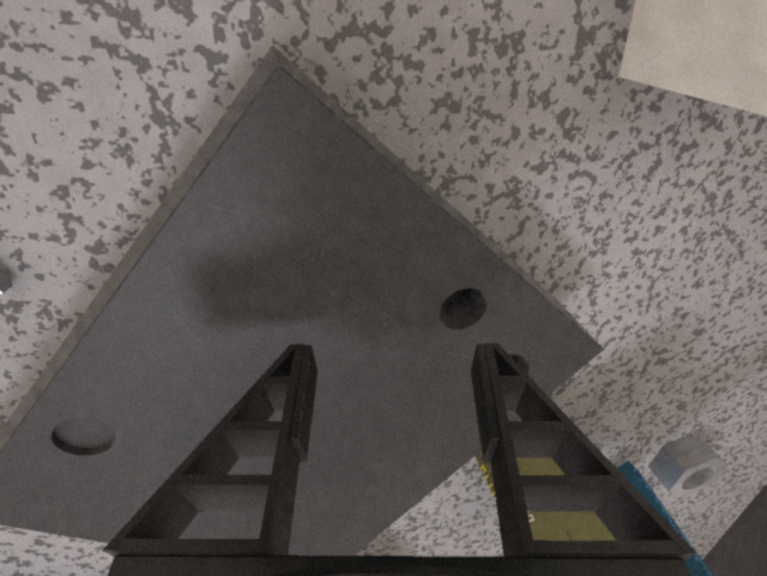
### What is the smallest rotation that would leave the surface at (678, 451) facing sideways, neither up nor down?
about 0 degrees

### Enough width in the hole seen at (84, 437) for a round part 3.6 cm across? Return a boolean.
false

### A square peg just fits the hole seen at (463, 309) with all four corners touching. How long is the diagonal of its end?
about 1.7 cm

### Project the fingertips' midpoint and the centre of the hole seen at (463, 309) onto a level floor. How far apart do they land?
about 3.0 cm

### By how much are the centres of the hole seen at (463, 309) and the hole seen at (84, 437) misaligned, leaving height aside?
about 12.9 cm

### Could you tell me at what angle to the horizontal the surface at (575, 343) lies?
about 0 degrees

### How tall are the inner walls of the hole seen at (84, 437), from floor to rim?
about 0.3 cm

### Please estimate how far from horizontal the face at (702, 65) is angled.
about 90 degrees

